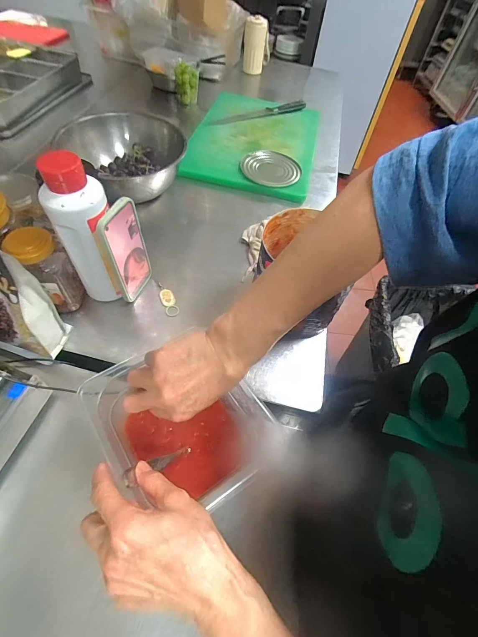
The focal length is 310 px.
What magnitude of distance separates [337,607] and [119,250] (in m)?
0.514

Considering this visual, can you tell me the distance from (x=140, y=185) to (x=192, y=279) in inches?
8.41

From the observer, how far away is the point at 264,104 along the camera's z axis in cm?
96.0

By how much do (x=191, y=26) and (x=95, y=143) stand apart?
639 millimetres

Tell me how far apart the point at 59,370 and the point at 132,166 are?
500mm

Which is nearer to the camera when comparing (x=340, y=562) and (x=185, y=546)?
(x=185, y=546)

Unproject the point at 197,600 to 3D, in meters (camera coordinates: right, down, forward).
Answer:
(-0.028, 0.190, 0.208)

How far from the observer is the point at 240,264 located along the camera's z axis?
61.3 cm

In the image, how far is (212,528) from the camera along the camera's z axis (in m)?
0.231

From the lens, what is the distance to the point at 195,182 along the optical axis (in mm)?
745

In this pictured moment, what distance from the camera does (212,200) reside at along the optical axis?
28.13 inches

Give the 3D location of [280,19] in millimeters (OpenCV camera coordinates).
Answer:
(284, -2021, 2082)

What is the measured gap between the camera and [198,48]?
1022mm

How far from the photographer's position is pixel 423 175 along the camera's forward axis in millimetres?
221

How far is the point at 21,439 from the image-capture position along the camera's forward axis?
1.328ft

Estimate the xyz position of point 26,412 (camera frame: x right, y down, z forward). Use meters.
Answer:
(-0.286, 0.127, 0.414)

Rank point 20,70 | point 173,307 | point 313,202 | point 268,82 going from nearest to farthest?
1. point 173,307
2. point 313,202
3. point 20,70
4. point 268,82

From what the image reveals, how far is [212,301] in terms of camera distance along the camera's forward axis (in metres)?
0.557

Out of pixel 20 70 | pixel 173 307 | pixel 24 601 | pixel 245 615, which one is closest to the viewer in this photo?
pixel 245 615

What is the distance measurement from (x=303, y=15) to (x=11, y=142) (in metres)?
2.198

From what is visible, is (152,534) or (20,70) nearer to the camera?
(152,534)

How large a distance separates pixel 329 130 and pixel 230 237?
583 millimetres
